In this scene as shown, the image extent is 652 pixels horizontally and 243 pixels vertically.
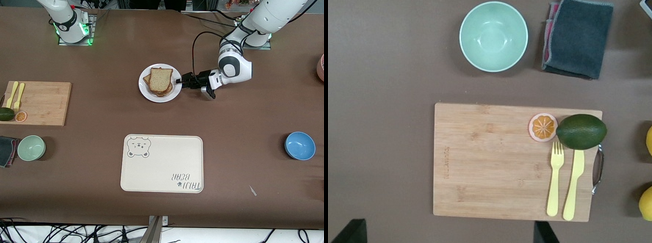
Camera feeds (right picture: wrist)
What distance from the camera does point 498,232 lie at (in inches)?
24.32

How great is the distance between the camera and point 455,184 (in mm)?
583

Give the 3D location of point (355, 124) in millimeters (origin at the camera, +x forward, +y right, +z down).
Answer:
(567, -277, 6)

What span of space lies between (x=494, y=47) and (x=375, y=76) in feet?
0.798

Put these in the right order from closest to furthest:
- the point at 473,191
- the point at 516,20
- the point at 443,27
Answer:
the point at 516,20, the point at 443,27, the point at 473,191

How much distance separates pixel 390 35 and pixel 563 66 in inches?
13.22

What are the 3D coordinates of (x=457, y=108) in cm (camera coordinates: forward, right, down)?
(55.7, -6.4, -2.4)

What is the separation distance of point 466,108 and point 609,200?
362mm

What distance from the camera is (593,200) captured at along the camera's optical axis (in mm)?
614

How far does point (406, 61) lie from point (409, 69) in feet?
0.053

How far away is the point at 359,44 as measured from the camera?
0.542 m

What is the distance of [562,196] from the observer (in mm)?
594

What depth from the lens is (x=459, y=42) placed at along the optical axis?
1.650 feet

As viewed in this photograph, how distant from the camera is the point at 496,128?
1.857 ft

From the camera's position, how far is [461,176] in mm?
580

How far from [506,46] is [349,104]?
33.5 cm

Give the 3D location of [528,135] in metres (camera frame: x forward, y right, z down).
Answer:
(0.571, 0.075, 0.028)

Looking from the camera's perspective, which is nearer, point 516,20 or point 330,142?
point 516,20

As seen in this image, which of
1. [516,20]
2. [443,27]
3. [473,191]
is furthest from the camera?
[473,191]

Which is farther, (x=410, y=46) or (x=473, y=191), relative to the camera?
(x=473, y=191)

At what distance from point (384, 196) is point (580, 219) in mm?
419

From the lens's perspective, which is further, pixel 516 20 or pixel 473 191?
pixel 473 191

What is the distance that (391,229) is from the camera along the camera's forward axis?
60.8cm
